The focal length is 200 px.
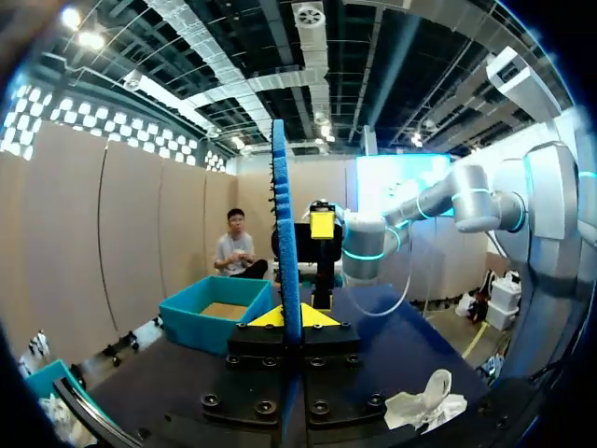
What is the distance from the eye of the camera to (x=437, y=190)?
17.57 inches

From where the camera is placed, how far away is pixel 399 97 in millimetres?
4221

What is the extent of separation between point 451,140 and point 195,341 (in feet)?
26.167

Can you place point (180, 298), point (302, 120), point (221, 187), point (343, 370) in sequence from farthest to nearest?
point (302, 120)
point (221, 187)
point (180, 298)
point (343, 370)

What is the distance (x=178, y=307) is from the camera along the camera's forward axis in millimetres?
576

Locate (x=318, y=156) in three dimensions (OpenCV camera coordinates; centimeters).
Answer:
(87.1, -285.6, 739.6)

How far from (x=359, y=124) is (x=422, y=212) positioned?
7005mm

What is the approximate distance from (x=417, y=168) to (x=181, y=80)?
546.4cm

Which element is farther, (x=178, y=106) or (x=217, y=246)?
(x=178, y=106)

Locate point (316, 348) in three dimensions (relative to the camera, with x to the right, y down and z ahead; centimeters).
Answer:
(0.8, 4.6, 6.5)

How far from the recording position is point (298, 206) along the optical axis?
2508 mm

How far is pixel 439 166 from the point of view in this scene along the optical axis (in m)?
1.518

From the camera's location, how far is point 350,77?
3.901m

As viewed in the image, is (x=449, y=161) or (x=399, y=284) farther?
(x=399, y=284)

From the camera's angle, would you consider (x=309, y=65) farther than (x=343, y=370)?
Yes

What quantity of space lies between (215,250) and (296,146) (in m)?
5.933

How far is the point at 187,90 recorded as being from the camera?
3687 millimetres

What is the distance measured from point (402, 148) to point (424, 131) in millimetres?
1275

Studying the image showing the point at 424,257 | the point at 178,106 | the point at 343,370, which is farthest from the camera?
the point at 178,106

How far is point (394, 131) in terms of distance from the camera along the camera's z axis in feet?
19.222

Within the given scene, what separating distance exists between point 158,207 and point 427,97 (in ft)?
21.830

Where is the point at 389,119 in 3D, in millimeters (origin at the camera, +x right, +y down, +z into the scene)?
(3191, -3766, 5471)

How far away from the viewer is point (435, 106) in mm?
3975
